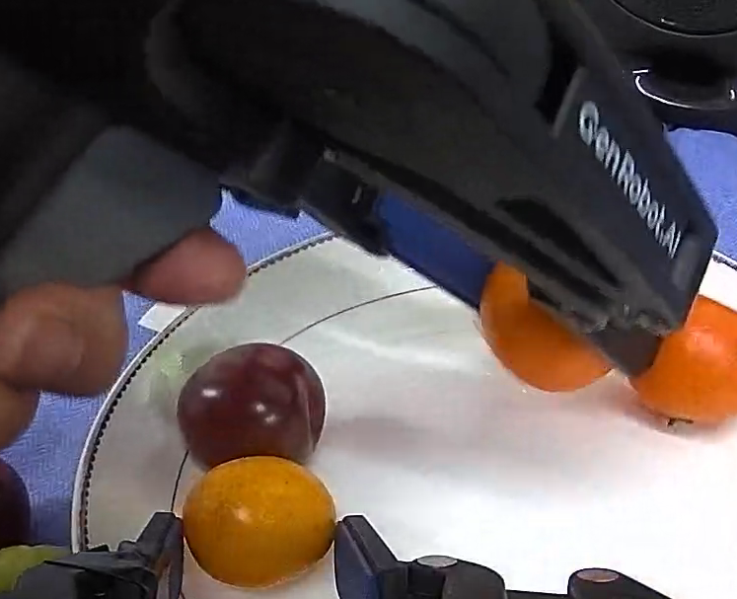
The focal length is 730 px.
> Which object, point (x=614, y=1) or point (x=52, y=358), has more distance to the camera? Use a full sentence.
As for point (x=614, y=1) and point (x=52, y=358), the farther away is point (x=614, y=1).
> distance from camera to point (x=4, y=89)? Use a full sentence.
Point (x=4, y=89) has a depth from the camera of 8.3 centimeters.
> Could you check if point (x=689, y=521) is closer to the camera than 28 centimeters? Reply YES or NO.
YES
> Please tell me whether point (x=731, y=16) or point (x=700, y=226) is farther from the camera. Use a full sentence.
Of point (x=731, y=16) and point (x=700, y=226), the more distant from the viewpoint is point (x=731, y=16).
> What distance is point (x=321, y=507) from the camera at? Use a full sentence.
The range from the camera to point (x=321, y=507) is 15.3 centimeters.
